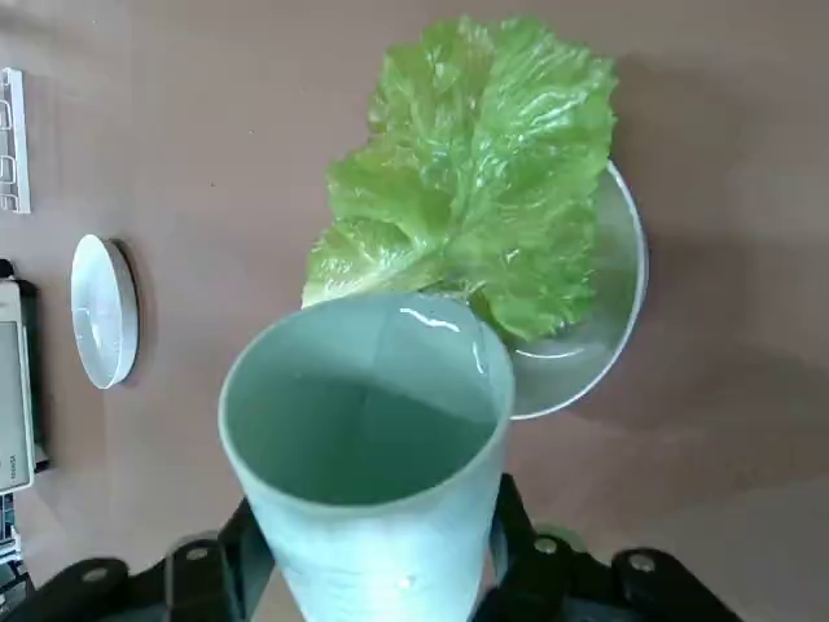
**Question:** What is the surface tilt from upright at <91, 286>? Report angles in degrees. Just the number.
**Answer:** 77

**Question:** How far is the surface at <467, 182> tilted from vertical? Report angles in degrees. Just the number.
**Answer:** 69

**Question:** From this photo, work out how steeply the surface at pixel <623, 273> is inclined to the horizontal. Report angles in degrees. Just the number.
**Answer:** 16

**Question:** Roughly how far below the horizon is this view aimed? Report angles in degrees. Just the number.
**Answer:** 49

